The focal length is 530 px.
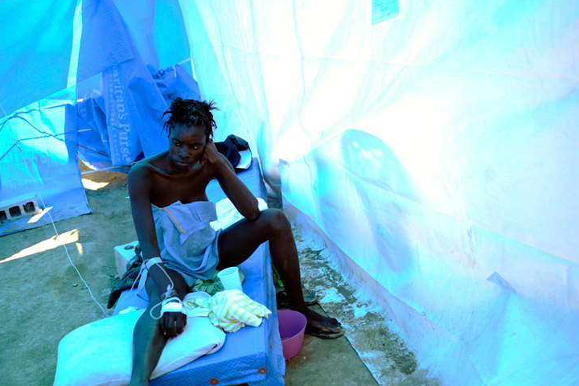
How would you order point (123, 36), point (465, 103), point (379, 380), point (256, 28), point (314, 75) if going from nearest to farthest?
point (465, 103), point (379, 380), point (314, 75), point (256, 28), point (123, 36)

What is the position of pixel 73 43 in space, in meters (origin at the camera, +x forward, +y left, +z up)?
(6.08, 2.52, 1.75)

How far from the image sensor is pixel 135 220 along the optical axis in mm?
2568

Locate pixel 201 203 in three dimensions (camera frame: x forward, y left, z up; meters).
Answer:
(2.68, 0.45, -0.06)

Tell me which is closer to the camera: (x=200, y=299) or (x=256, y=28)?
(x=200, y=299)

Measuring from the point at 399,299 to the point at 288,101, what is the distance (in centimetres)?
172

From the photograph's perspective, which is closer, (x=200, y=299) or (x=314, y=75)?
(x=200, y=299)

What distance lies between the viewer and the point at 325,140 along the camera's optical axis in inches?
130

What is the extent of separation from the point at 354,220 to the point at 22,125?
4.97 metres

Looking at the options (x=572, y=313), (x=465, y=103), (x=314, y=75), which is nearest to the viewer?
(x=572, y=313)

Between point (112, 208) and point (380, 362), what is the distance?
12.3ft

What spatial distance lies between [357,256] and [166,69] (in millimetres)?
4703

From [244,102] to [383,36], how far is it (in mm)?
2748

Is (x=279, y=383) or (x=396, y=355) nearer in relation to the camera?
(x=279, y=383)

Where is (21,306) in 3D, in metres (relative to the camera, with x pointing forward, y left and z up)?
(3.57, 1.87, -0.79)

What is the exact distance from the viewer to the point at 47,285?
3841 mm

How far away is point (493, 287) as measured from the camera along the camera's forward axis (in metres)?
2.03

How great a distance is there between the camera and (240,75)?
192 inches

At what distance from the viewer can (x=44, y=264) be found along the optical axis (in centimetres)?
421

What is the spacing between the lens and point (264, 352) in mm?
2062

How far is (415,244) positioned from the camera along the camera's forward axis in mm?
2469

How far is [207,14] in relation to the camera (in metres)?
5.43

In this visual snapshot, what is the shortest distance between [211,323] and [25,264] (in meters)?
2.81
